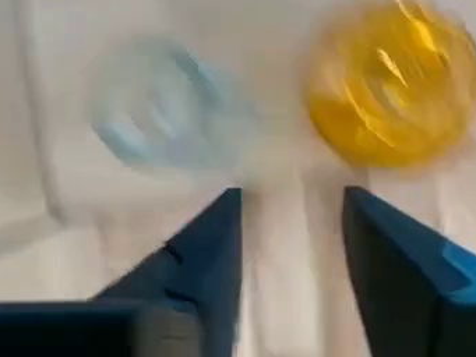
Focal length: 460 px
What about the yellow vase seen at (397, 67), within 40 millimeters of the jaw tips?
nope

